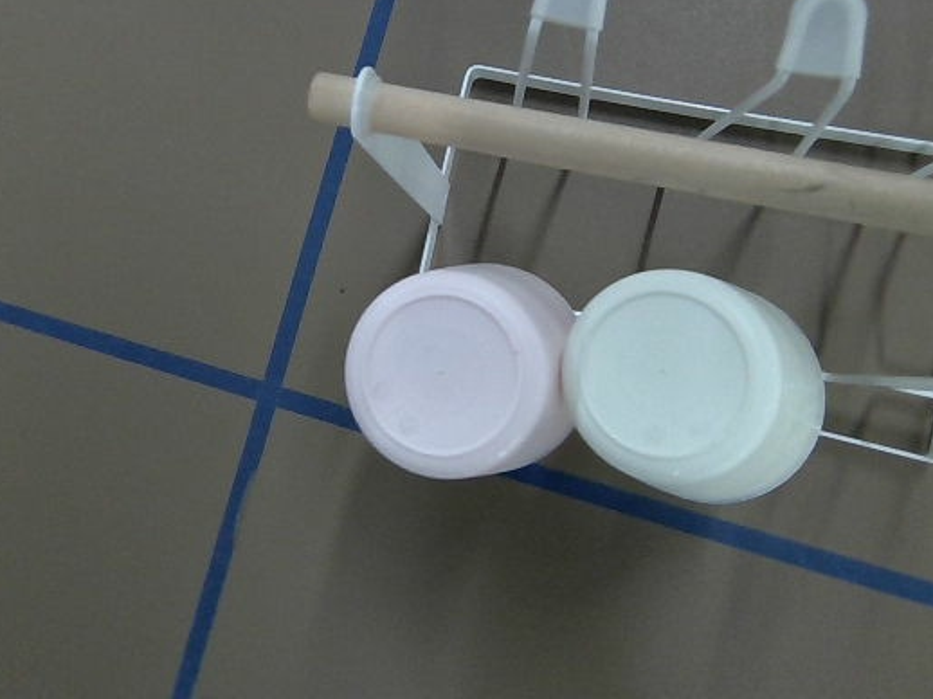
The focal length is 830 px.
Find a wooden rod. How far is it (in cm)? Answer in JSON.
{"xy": [878, 199], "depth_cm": 20.0}
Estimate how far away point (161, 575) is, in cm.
39.7
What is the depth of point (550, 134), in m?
0.215
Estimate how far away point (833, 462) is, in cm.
35.5
